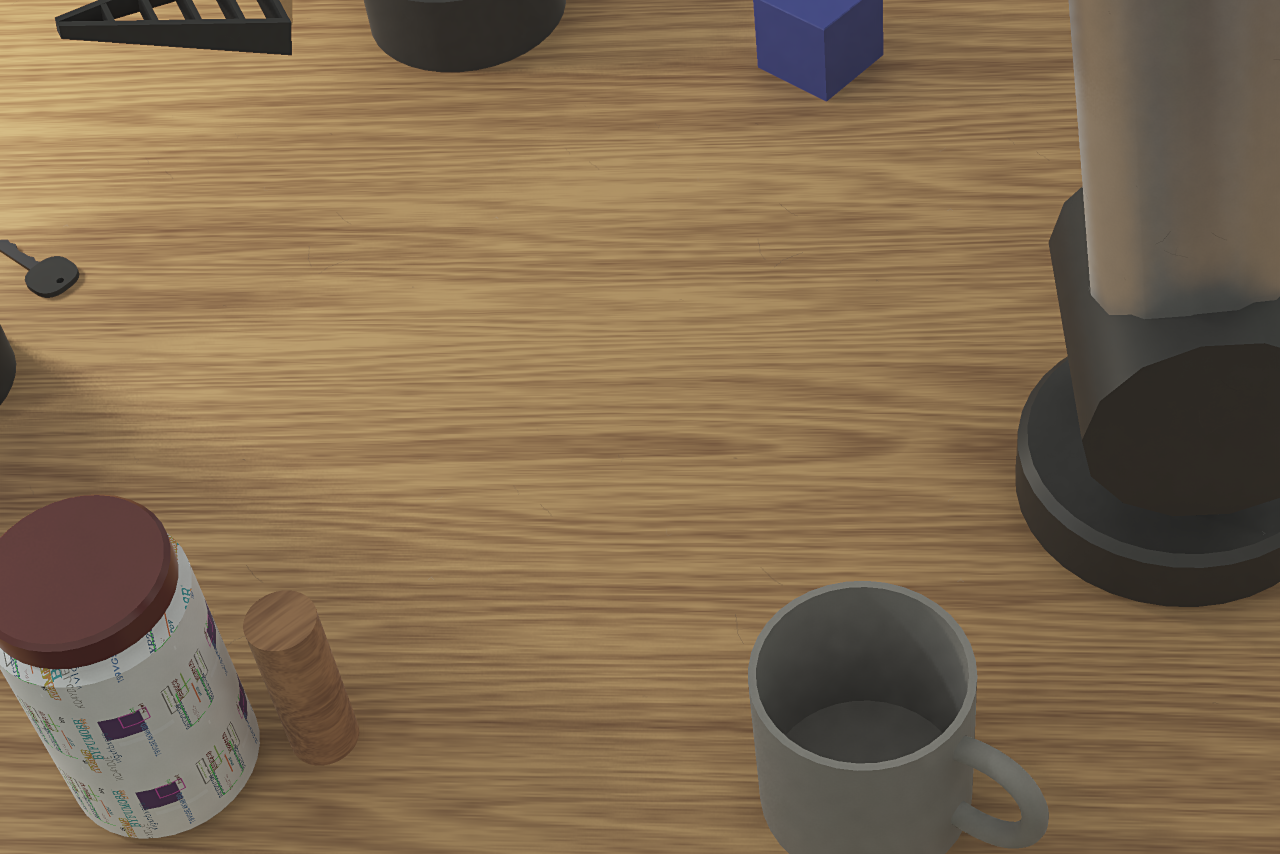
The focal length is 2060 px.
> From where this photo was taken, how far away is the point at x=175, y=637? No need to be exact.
766 mm
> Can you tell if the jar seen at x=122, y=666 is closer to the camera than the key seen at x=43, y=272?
yes
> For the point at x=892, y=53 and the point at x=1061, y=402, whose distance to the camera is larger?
the point at x=892, y=53
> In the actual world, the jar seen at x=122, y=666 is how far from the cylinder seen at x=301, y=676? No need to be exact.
79 mm
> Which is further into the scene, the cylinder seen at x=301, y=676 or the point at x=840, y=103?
the point at x=840, y=103
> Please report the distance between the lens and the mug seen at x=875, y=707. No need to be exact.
842 mm
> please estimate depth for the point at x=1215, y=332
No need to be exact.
762 mm
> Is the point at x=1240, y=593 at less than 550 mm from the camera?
no
